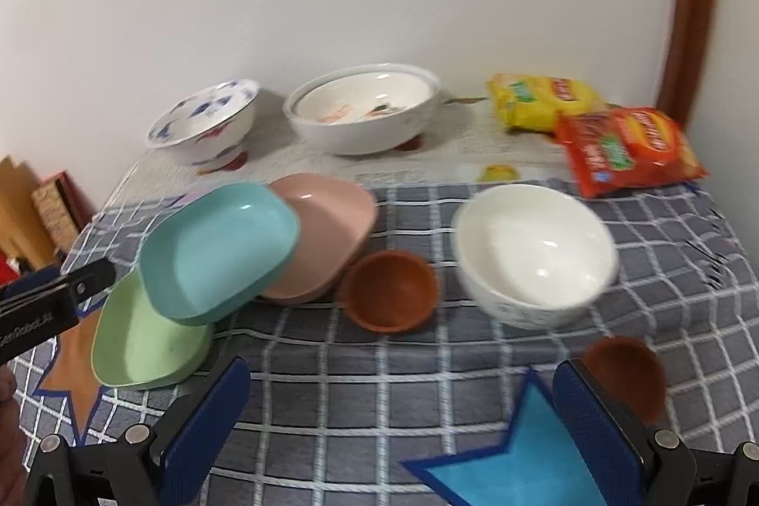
**What gripper opening do I need for the brown bowl seen at (x=388, y=292)? Don't use digits.**
seven centimetres

**Depth comparison between the teal plate seen at (x=213, y=255) and the pink plate seen at (x=336, y=210): which is farther?**
the pink plate

